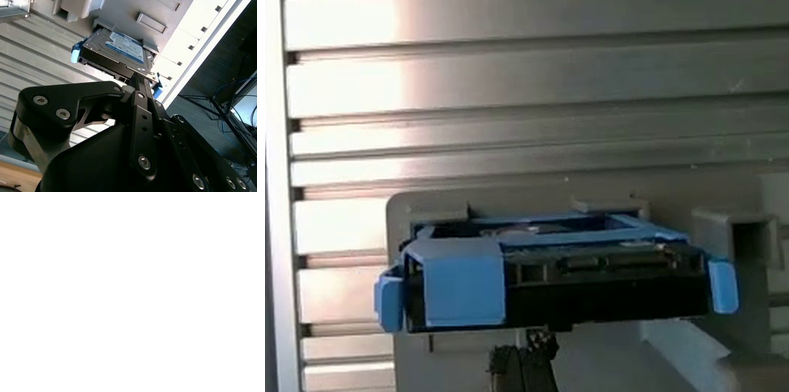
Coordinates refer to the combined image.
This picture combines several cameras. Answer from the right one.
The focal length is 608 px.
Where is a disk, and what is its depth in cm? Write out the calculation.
Pixel: (552, 273)
Edges: (377, 279), (733, 264)
Apparent size = √((733 - 377)² + (279 - 264)²) = 356 px
Physical size ≈ 11.2 cm
Distance from the camera = focal length × physical size / apparent size = 608 × 11.2 / 356 = 19.1 cm
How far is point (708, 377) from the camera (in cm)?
23.0
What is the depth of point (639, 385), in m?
0.346
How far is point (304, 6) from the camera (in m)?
0.354
